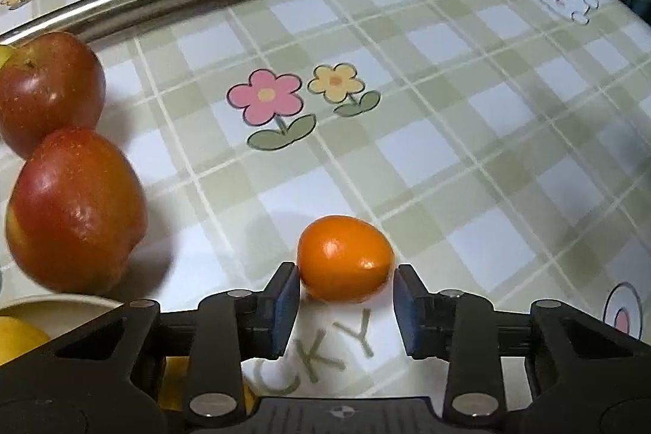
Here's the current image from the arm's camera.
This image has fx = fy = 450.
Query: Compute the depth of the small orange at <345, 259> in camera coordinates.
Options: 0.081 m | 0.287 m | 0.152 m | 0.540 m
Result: 0.152 m
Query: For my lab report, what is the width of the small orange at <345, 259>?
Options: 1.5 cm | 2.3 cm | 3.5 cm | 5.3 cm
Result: 3.5 cm
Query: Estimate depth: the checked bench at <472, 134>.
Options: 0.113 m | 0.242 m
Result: 0.242 m
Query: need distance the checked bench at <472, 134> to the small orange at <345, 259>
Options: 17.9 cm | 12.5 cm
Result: 12.5 cm
